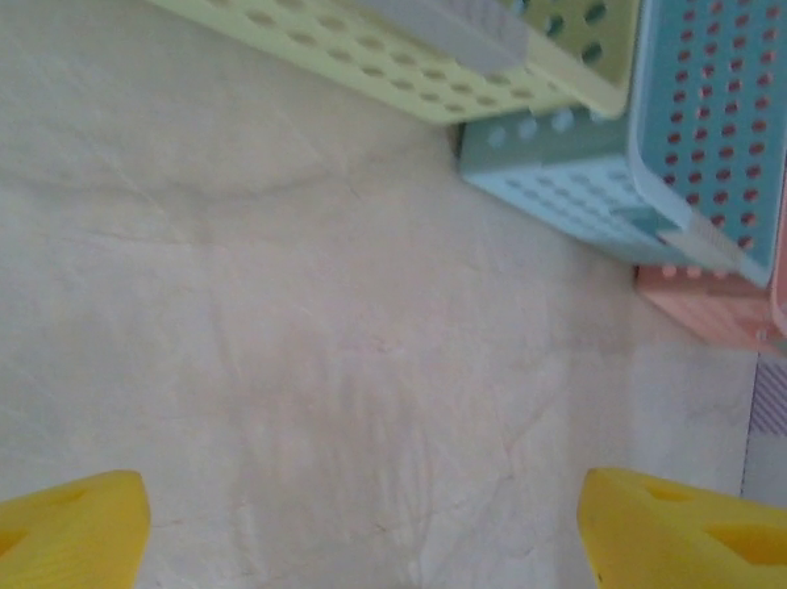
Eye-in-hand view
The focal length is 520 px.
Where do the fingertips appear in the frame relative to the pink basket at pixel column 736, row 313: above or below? below
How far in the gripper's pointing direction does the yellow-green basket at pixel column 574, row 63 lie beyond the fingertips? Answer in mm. 97
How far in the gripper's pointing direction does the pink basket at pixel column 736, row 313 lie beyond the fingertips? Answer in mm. 235
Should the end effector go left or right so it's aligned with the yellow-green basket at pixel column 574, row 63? right
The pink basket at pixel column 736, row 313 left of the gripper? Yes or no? no
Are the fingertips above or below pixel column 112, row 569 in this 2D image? above
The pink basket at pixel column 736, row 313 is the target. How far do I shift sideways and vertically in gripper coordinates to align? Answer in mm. right: 253, down: 85
